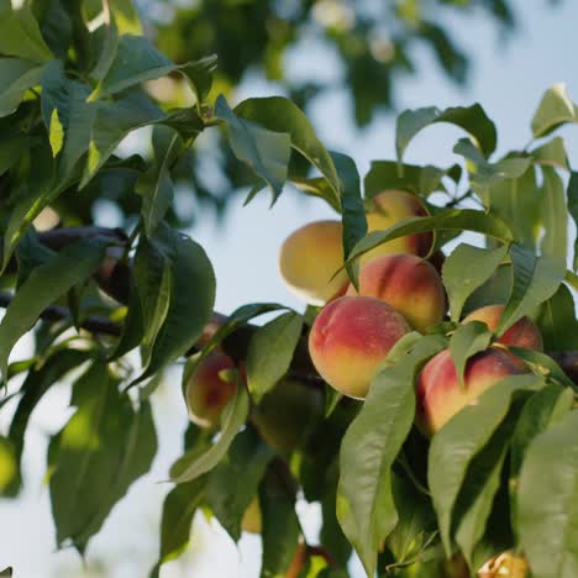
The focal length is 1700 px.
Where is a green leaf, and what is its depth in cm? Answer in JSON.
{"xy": [98, 456], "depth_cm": 127.5}
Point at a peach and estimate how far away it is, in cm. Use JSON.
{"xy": [448, 388], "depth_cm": 88.8}
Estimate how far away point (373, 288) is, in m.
1.056
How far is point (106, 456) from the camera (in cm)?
127.7
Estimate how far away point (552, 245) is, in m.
1.163
